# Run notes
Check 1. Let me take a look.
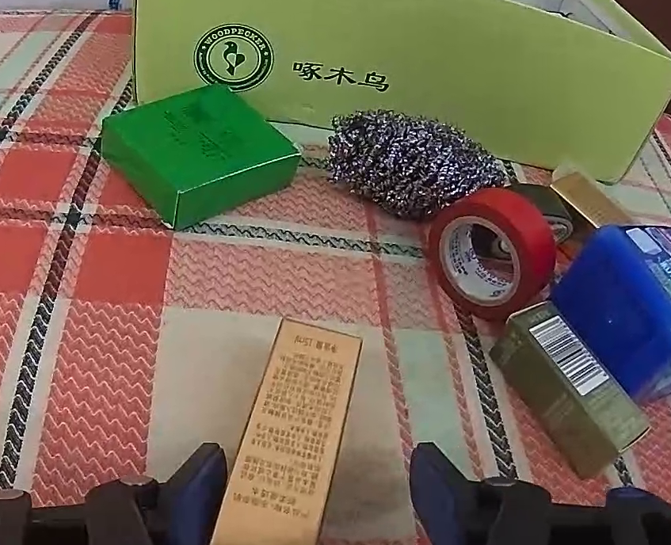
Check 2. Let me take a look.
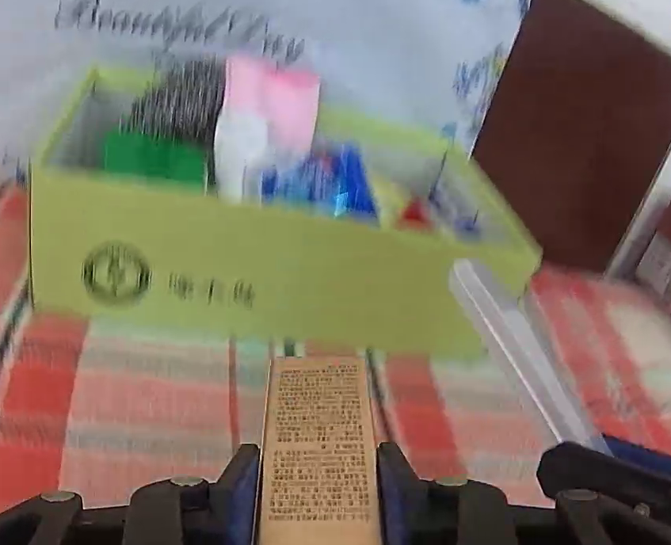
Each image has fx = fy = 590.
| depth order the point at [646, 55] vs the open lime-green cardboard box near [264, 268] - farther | the point at [646, 55] |
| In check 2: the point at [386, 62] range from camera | 411 mm |
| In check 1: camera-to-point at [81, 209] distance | 219 mm |
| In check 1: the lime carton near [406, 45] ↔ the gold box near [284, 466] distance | 200 mm |
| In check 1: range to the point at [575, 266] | 203 mm |
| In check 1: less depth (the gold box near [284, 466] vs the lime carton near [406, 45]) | the gold box |
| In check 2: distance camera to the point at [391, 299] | 326 mm |
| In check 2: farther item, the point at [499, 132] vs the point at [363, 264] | the point at [499, 132] |
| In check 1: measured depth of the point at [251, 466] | 131 mm |
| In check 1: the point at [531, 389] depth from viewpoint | 196 mm |
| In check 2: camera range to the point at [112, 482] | 228 mm |
